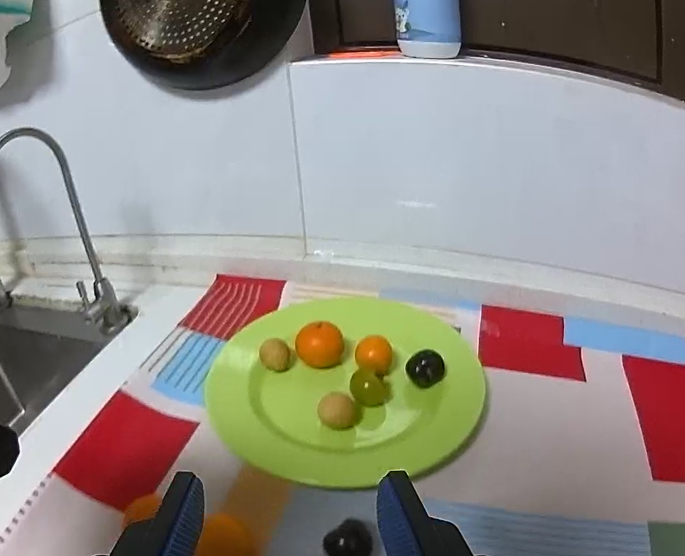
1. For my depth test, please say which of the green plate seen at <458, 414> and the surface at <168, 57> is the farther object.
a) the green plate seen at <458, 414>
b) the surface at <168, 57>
b) the surface at <168, 57>
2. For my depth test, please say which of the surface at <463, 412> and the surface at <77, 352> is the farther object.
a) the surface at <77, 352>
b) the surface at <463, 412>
a) the surface at <77, 352>
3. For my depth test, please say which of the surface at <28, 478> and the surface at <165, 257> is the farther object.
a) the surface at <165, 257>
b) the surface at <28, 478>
a) the surface at <165, 257>
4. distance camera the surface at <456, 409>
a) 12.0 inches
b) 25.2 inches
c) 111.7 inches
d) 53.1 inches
a) 12.0 inches
